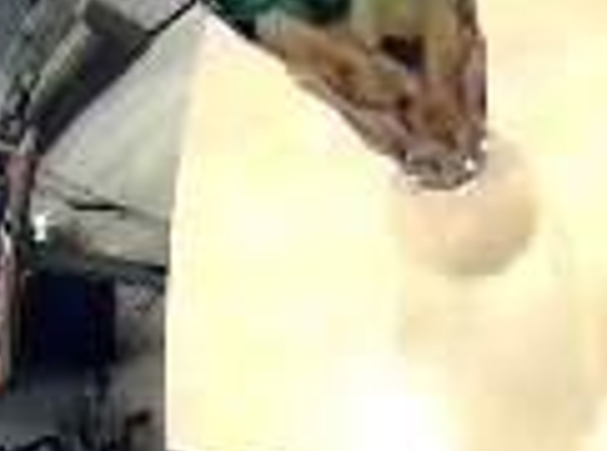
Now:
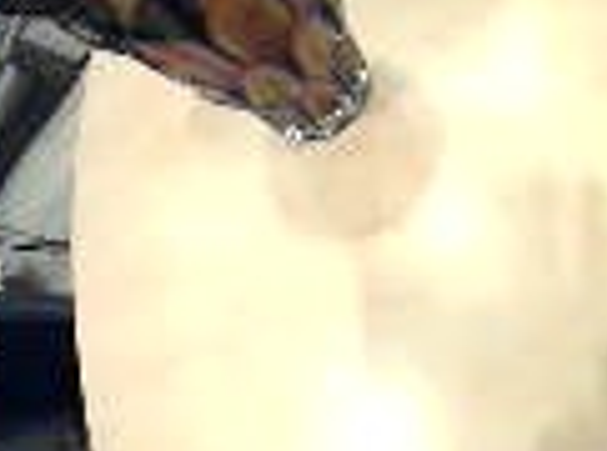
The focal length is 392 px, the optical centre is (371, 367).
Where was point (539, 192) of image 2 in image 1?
[605, 269]
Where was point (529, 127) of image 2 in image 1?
[606, 215]
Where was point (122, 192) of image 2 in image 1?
[233, 187]
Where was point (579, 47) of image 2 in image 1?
out of view
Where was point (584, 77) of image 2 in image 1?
out of view
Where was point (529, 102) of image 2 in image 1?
out of view
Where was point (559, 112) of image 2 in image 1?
out of view
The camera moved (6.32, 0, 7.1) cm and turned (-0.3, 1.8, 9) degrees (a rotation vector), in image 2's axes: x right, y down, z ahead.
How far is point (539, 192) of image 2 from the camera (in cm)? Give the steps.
Same point in image 1: (605, 269)
Lens distortion: too large to triangulate
Estimated depth: about 22.9 cm
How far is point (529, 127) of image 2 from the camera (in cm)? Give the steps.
Same point in image 1: (606, 215)
Lens distortion: too large to triangulate
Estimated depth: about 22.4 cm
